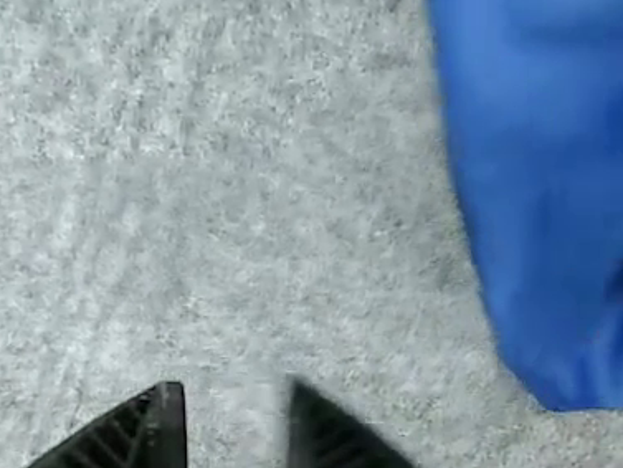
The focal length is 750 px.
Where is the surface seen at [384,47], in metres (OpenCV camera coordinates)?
(0.017, -0.045, 0.188)

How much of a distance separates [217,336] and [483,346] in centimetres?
7.2

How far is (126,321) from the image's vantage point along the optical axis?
7.72 inches

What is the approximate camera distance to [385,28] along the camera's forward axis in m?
0.19

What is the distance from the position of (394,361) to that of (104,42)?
0.367 ft

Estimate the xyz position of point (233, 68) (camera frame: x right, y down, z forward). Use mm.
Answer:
(-19, -40, 185)

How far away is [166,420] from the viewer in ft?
0.38

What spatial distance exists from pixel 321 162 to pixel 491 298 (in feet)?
0.18

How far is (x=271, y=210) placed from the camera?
0.19m

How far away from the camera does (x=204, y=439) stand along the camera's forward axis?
0.21 metres

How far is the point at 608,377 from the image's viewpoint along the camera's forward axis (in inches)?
7.91

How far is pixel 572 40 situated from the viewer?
0.594 ft

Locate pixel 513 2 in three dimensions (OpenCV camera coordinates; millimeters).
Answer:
(44, -51, 180)

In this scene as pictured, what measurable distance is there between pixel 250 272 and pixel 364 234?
1.23 inches

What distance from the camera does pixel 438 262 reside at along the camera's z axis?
203 mm

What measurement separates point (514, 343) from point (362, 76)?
7.8cm

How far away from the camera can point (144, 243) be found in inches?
7.55

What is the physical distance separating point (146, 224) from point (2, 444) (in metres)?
0.08
